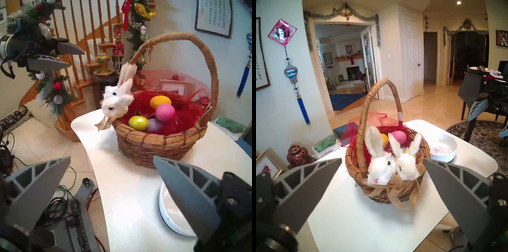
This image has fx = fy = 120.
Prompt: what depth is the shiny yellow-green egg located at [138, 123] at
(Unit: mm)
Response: 271

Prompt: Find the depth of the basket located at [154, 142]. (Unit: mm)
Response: 235

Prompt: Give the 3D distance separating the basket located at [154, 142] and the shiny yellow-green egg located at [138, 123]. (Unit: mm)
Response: 57

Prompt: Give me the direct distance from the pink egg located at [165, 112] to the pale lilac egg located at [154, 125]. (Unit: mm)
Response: 40

